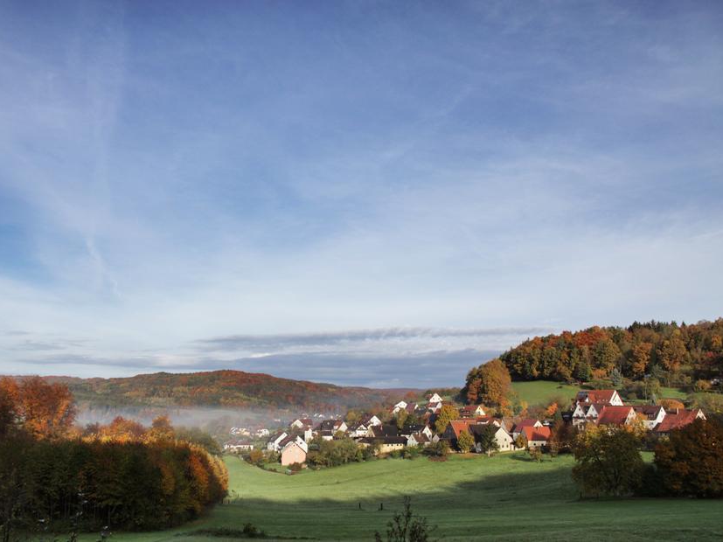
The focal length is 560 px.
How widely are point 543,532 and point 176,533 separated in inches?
911

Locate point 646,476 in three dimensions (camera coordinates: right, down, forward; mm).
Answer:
(22832, 16552, 46328)

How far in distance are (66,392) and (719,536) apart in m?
74.6

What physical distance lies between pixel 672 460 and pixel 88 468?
141 ft

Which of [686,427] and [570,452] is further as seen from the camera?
[570,452]

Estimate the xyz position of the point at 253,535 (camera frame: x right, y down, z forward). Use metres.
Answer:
(-6.52, 15.96, 33.59)

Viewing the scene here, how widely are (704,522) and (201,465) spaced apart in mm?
35997

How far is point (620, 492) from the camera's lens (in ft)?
155

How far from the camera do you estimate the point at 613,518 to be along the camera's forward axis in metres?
30.2

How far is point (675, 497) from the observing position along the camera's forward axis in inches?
1734

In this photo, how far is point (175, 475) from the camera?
4114cm

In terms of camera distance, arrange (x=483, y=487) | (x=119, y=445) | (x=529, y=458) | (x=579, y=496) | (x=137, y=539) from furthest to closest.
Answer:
(x=529, y=458) > (x=483, y=487) > (x=579, y=496) > (x=119, y=445) > (x=137, y=539)

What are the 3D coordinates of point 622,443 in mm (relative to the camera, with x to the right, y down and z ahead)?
(20676, 13709, 45657)

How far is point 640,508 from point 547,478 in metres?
24.7

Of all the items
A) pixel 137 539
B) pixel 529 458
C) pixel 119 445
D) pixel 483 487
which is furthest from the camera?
pixel 529 458

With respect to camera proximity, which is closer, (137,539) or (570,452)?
(137,539)

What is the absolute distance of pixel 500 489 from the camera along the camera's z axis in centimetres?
5904

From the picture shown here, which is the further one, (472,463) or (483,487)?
(472,463)

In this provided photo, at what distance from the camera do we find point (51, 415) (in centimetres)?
6991

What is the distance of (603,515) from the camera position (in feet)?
108

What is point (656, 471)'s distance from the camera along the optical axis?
46.5m

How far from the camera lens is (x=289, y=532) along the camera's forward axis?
3482 cm

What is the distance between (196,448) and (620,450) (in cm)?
3693
